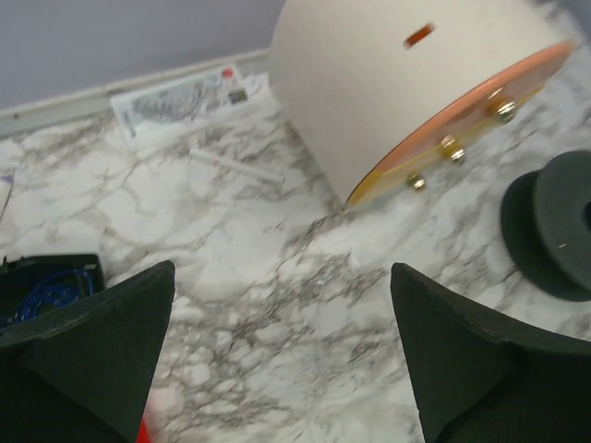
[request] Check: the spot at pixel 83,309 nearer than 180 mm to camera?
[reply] yes
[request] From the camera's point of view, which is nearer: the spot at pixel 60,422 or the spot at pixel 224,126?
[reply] the spot at pixel 60,422
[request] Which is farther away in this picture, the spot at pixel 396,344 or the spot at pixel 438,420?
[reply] the spot at pixel 396,344
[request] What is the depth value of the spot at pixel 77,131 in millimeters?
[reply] 449 mm
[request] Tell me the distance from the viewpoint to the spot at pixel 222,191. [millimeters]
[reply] 458 mm
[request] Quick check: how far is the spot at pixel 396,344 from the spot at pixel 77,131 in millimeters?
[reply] 477 mm
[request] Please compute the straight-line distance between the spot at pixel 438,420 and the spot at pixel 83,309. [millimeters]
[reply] 101 mm
